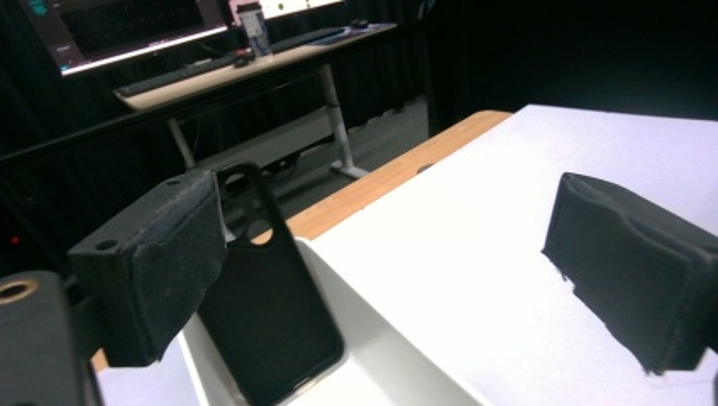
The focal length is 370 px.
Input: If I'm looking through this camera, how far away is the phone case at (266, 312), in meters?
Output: 0.259m
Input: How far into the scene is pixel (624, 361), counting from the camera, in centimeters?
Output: 24.3cm
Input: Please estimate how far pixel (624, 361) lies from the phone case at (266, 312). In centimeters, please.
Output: 24.4cm
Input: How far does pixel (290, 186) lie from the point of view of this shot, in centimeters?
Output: 206.4cm
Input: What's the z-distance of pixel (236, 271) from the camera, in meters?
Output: 0.251m
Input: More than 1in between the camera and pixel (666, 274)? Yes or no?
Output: Yes
